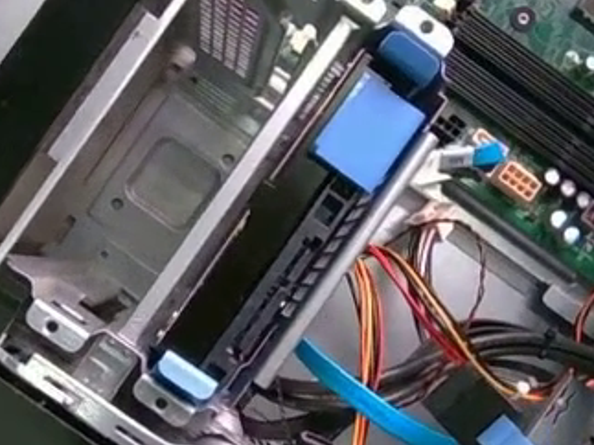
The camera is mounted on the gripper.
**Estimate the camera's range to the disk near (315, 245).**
20.3cm.

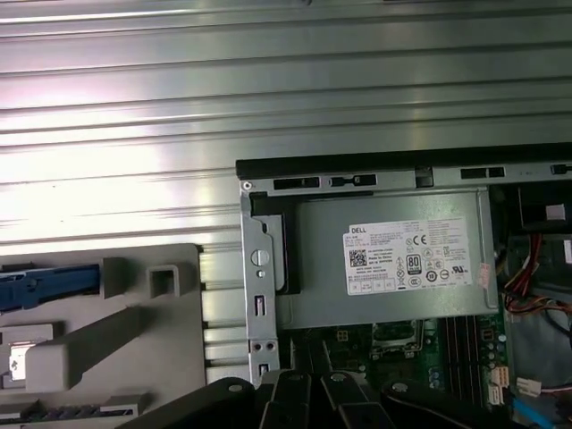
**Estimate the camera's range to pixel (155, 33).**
38.0cm.

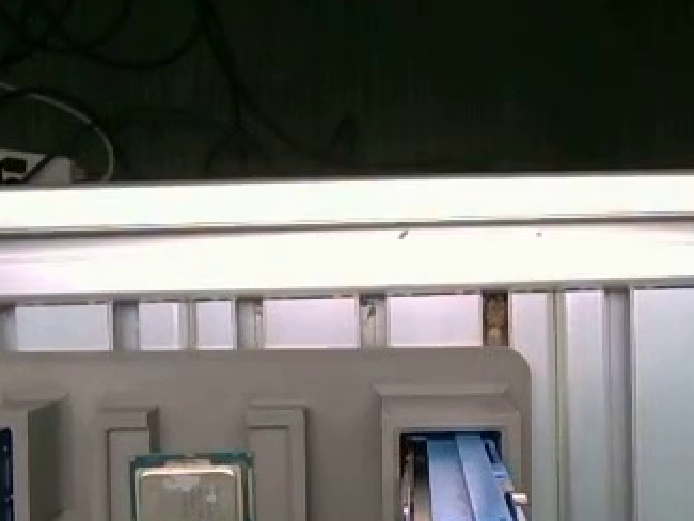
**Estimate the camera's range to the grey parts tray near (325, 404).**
26.7cm.

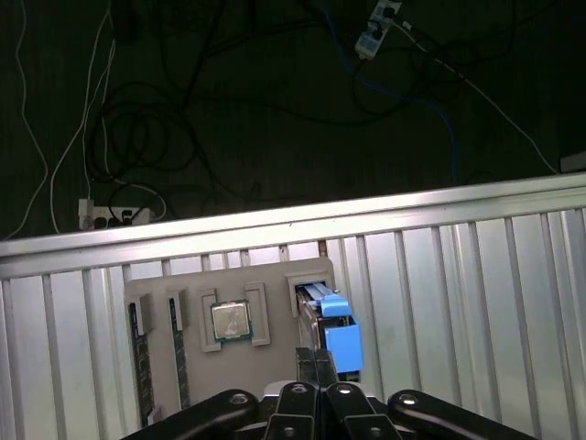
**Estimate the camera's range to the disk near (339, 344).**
20.8cm.

